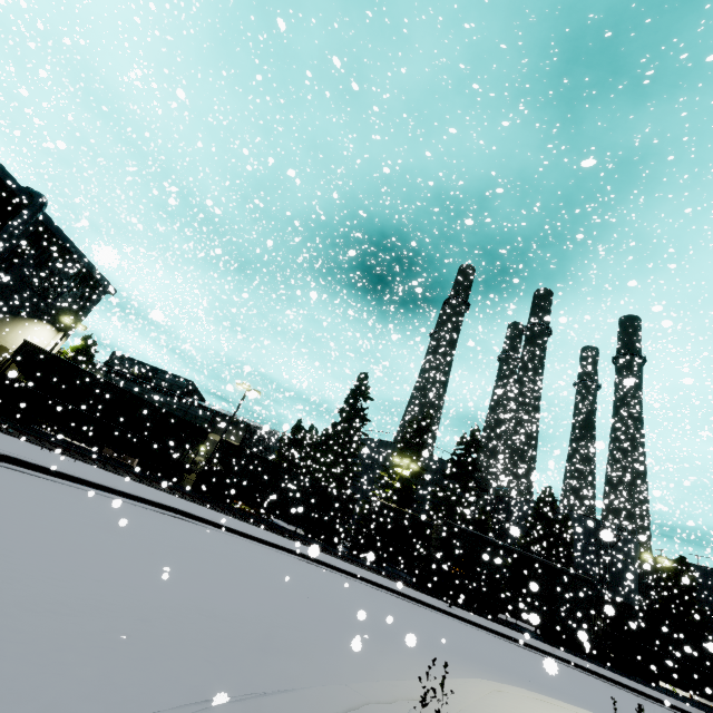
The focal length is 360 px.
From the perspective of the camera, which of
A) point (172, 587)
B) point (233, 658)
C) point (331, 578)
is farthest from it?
point (331, 578)

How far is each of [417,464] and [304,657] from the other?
33467 millimetres

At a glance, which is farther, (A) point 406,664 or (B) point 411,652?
(B) point 411,652

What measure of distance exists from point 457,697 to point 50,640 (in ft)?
15.7

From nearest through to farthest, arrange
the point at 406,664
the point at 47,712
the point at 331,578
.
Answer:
the point at 47,712
the point at 406,664
the point at 331,578

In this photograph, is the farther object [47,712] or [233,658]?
[233,658]

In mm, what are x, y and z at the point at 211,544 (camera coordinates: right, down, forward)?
(-4314, 5570, 10578)

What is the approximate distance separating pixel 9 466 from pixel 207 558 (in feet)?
19.1

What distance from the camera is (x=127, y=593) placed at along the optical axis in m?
4.47

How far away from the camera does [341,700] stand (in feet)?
10.6

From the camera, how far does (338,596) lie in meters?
10.8

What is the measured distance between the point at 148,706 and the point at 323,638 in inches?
164

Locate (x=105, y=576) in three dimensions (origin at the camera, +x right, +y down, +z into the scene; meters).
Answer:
(-3.33, 2.92, 4.73)

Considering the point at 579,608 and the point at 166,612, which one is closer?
the point at 166,612

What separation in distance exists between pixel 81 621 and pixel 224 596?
3130 mm

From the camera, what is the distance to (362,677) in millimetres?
4984

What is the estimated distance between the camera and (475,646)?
12.3m

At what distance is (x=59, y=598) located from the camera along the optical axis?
362 cm

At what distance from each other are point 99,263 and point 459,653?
12.5 metres

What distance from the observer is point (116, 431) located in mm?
22938

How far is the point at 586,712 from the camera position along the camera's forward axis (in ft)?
24.2

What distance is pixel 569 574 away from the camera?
2548cm

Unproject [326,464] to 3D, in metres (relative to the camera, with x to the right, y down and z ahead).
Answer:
(-3.35, 12.20, 40.47)
